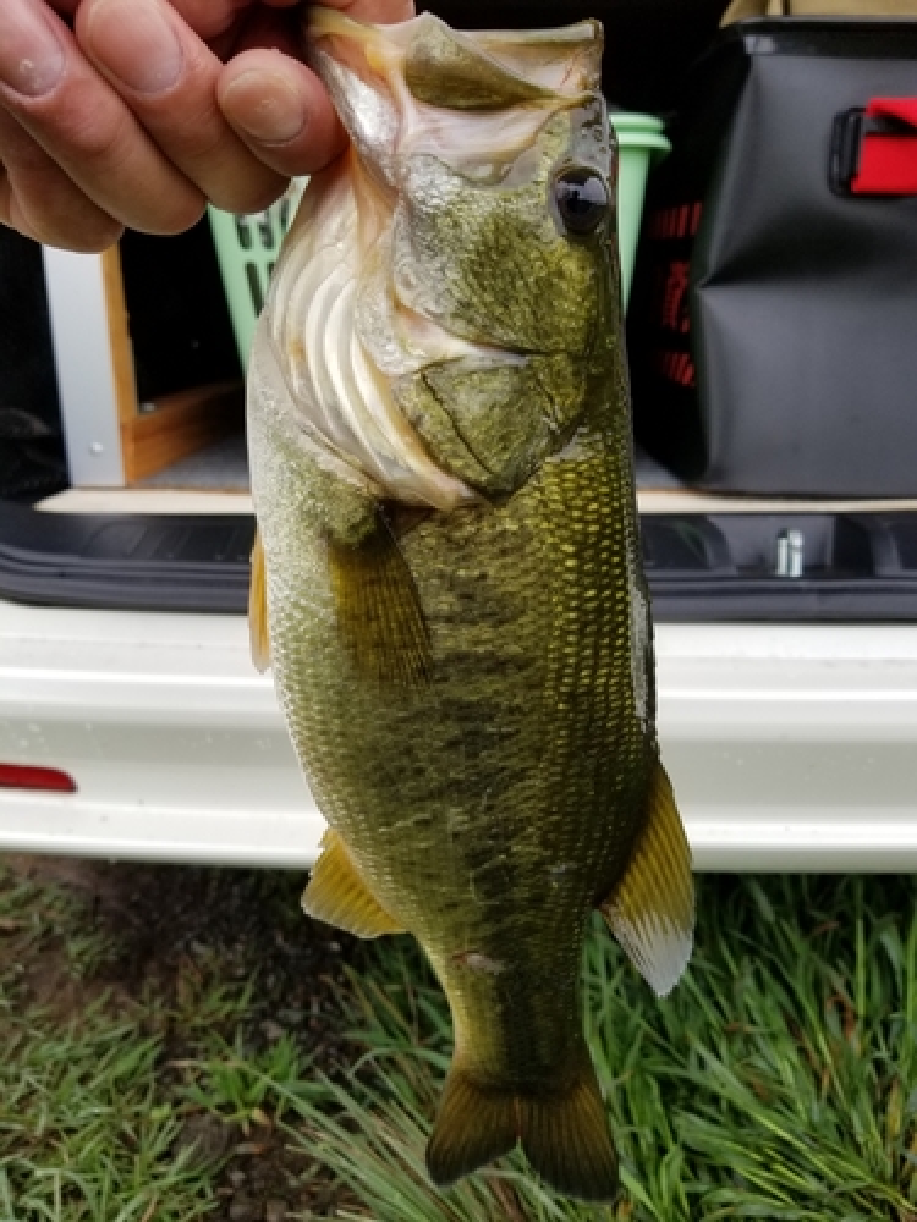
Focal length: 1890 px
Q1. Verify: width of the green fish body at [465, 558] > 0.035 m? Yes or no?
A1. Yes.

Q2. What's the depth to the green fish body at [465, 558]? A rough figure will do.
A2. 0.38 m.

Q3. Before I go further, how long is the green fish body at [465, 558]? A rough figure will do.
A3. 0.24 m.

